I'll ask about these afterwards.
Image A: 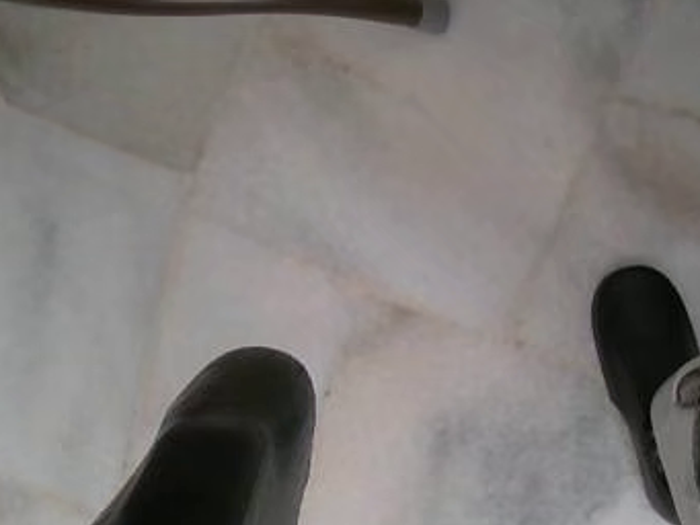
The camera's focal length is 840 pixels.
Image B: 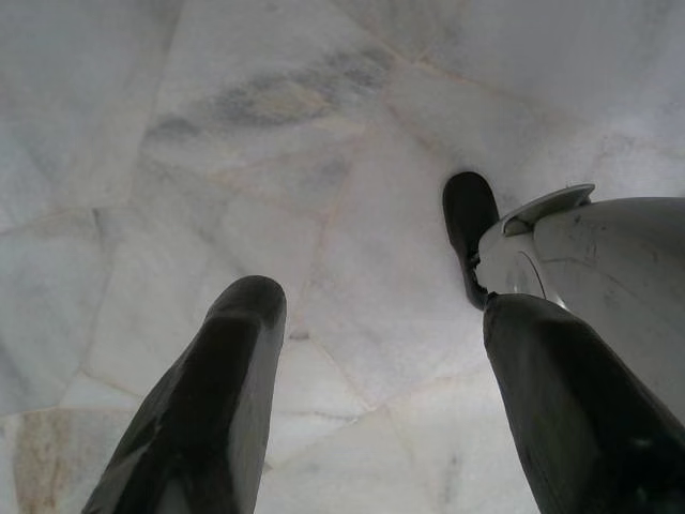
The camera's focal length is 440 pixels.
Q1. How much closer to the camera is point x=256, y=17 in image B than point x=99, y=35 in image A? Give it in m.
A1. 0.094

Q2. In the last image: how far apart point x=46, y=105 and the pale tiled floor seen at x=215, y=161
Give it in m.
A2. 0.253

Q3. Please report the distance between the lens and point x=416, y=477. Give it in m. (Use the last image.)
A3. 0.650

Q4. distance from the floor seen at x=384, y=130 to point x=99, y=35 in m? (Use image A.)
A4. 0.231

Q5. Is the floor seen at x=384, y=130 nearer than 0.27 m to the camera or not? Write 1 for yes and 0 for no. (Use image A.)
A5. 0

